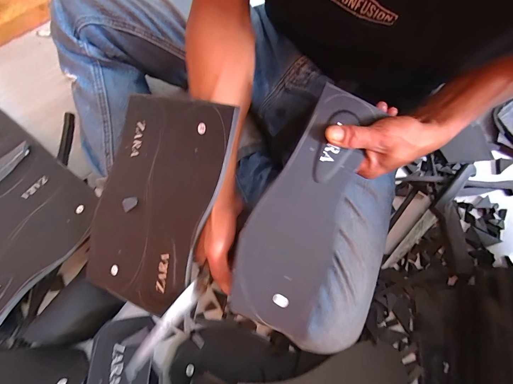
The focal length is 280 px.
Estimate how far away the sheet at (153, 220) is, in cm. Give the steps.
Edges: (195, 99), (131, 303)
Physical span: about 26.7 cm
Span in pixels = sqrt((195 - 131)^2 + (303 - 99)^2) = 214 px
Depth = focal length * physical span / span in pixels = 280 * 26.7 / 214 = 34.9 cm
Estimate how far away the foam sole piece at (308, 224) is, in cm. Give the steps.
Edges: (343, 89), (258, 322)
Physical span: about 26.3 cm
Span in pixels = sqrt((343 - 258)^2 + (322 - 89)^2) = 248 px
Depth = focal length * physical span / span in pixels = 280 * 26.3 / 248 = 29.7 cm
